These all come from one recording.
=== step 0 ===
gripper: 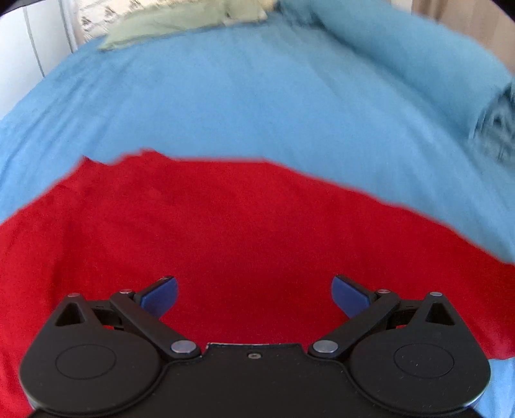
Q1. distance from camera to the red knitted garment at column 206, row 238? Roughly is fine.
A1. 20 cm

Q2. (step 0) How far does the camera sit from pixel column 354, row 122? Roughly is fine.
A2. 31 cm

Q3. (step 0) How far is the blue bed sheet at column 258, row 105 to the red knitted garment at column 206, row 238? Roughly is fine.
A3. 23 cm

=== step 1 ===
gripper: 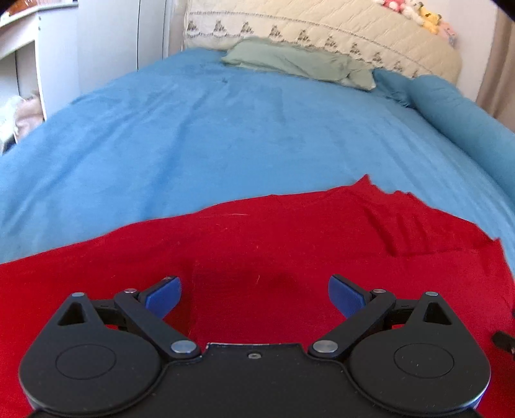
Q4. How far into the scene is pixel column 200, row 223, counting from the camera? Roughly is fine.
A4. 21 cm

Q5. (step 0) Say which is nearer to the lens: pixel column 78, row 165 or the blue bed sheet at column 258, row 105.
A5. Pixel column 78, row 165

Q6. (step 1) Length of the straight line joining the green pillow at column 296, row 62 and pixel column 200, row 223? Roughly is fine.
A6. 89 cm

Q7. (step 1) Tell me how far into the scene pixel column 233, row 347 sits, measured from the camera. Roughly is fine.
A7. 6 cm

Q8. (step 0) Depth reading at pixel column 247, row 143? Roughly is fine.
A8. 27 cm

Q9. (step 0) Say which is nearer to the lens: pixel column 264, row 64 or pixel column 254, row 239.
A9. Pixel column 254, row 239

